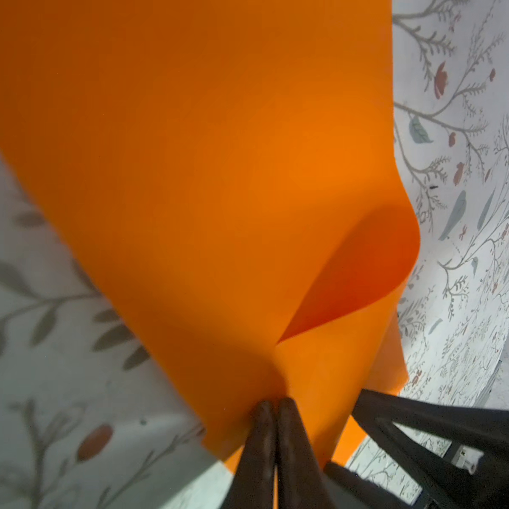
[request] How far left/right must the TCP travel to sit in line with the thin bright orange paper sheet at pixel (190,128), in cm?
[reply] 1.6 cm left
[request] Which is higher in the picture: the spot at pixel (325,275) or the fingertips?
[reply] the spot at pixel (325,275)
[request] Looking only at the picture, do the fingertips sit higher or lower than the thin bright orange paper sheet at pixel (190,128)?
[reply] lower
